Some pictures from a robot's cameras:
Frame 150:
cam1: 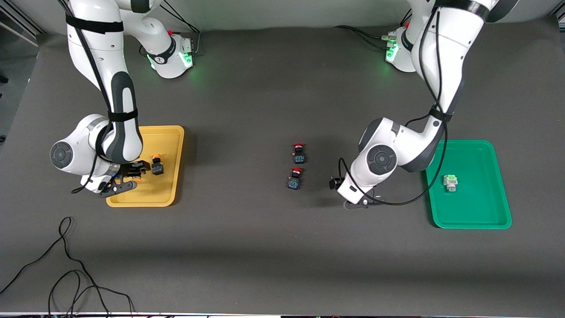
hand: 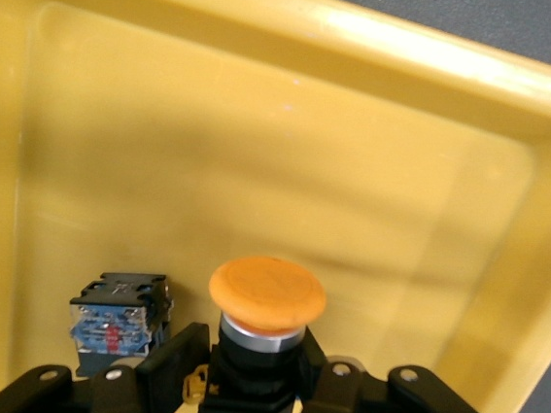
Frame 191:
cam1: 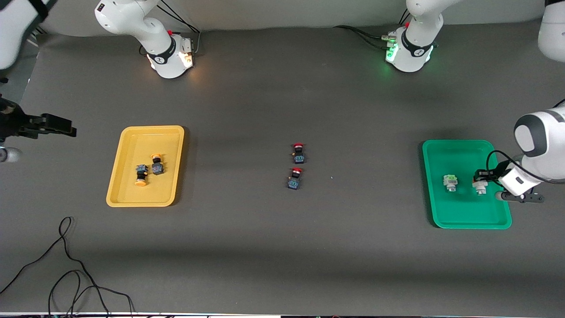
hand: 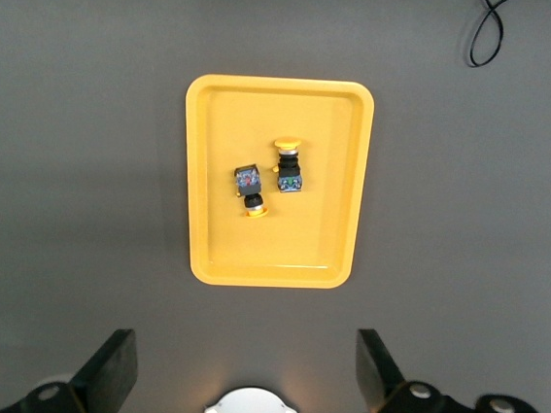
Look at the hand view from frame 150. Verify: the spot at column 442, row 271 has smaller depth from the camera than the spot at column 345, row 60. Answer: no
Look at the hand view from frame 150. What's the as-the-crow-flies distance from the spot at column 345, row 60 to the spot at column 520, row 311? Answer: Just about 0.124m.
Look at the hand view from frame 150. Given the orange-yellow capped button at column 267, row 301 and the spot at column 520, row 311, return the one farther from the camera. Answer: The spot at column 520, row 311, by depth.
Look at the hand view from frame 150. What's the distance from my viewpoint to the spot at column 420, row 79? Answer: 0.131m.
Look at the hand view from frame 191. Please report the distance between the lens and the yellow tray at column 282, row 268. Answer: Looks like 0.650m.
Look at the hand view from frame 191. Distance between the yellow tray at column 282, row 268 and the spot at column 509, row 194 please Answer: Somewhere around 0.392m.
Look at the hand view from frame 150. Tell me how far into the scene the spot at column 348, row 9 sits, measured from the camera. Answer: About 0.119m from the camera.
